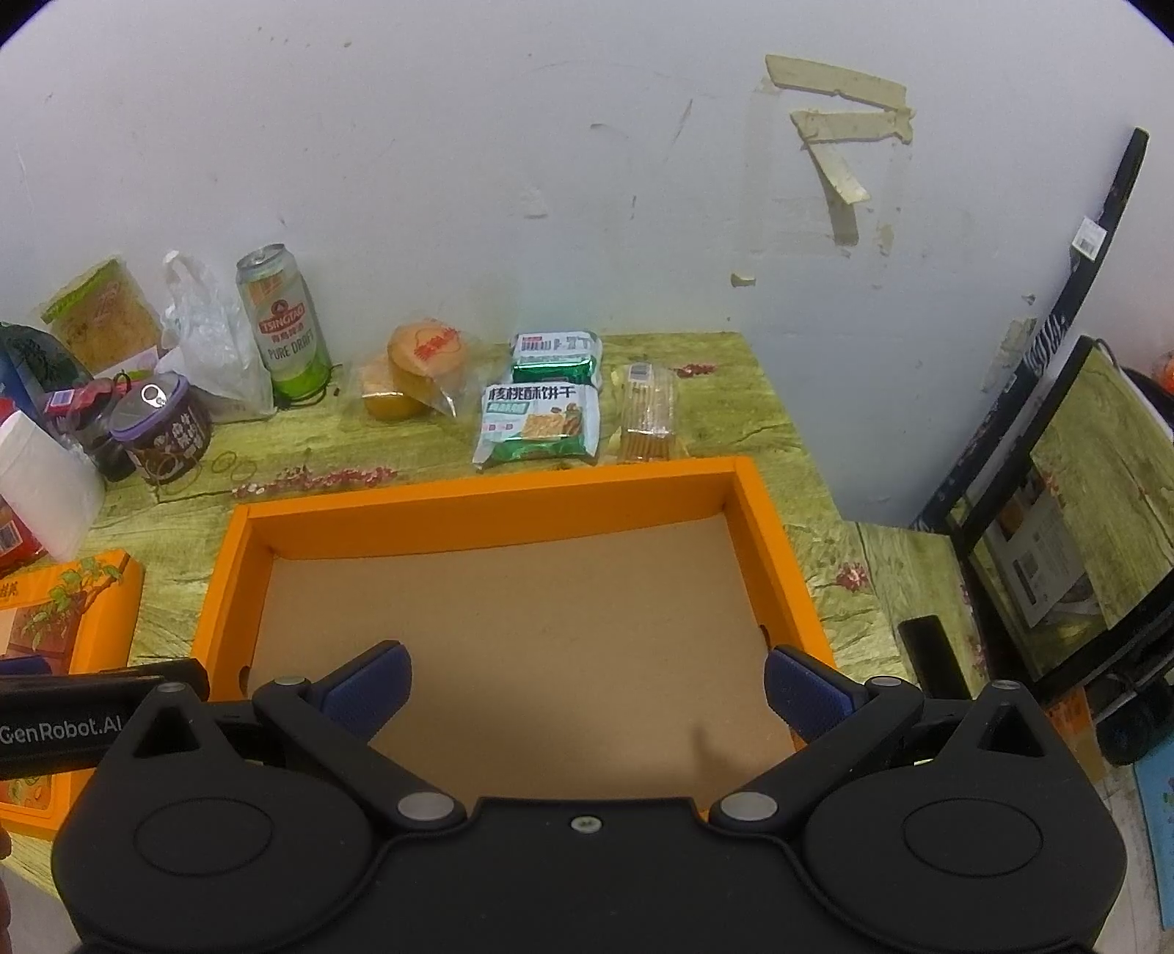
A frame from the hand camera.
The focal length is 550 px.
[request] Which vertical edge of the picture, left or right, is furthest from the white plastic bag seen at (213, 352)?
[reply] right
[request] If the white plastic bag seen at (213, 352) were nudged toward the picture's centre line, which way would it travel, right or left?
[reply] right
